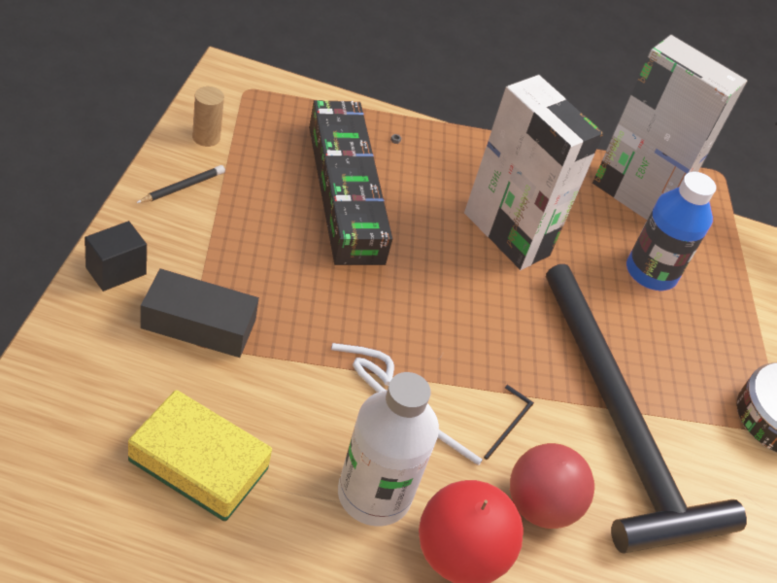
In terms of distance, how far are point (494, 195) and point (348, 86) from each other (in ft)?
4.30

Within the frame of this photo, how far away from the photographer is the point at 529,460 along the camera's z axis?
2.768 ft

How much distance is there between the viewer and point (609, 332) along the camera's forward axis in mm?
1022

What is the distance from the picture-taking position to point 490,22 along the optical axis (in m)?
2.54

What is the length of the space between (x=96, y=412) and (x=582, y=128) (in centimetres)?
47.7

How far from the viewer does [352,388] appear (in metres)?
0.93

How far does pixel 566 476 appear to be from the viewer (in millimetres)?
828

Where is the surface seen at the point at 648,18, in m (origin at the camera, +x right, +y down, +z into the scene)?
(0.643, -0.674, 2.682)

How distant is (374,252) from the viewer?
1008 mm

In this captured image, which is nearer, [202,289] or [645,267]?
[202,289]

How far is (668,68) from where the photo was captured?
3.366 ft

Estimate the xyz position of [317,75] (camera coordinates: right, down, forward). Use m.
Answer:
(-0.151, -0.458, 2.299)

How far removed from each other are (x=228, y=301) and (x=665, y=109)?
18.25 inches

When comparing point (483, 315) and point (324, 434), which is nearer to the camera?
point (324, 434)

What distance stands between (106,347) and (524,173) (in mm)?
403

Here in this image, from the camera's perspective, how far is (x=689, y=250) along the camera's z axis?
40.51 inches

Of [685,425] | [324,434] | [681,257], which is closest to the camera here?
[324,434]

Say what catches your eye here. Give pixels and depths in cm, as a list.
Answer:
- hammer [638, 441]: 91.4 cm
